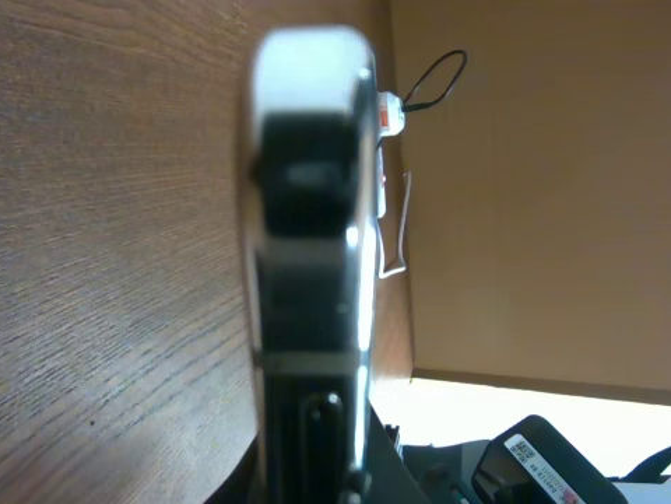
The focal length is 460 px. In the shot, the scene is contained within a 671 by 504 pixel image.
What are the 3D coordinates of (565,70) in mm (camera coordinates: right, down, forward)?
(390, -307, 768)

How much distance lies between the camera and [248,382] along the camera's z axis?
29.3 centimetres

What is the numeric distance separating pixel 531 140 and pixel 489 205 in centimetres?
13.3

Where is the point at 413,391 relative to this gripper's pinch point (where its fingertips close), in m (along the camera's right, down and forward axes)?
(0.165, 0.260, 0.863)

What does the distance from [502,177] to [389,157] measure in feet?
0.727

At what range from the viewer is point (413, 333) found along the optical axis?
3.153 ft

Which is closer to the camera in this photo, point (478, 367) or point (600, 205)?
point (600, 205)

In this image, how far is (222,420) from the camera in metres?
0.262

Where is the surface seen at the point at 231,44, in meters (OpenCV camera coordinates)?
(-0.067, -0.134, 0.292)

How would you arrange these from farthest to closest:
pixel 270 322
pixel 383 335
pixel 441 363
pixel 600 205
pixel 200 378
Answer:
pixel 441 363 > pixel 600 205 > pixel 383 335 > pixel 200 378 > pixel 270 322

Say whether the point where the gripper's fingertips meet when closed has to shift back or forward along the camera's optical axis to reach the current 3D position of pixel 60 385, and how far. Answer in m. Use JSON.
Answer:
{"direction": "forward", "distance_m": 0.066}

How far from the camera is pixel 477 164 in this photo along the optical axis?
2.781 feet

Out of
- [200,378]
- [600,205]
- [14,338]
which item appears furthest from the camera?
[600,205]

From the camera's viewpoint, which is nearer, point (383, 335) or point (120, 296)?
point (120, 296)

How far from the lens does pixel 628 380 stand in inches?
33.20

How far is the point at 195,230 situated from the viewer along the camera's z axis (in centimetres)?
24.5

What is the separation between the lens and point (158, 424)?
0.689 feet

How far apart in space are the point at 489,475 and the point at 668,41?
0.822 m

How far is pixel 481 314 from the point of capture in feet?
2.971

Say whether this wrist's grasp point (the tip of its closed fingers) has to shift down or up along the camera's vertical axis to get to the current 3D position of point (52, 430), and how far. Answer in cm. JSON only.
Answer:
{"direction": "down", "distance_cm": 2.9}

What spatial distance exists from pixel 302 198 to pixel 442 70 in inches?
34.24

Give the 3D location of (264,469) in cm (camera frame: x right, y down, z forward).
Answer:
(-0.9, 2.9, 6.0)

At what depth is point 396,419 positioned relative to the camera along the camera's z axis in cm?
76.8

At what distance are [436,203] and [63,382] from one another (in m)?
0.797

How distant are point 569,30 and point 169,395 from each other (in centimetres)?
83.8

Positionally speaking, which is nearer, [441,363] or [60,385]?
[60,385]

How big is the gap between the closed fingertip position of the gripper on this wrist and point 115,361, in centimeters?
12.9
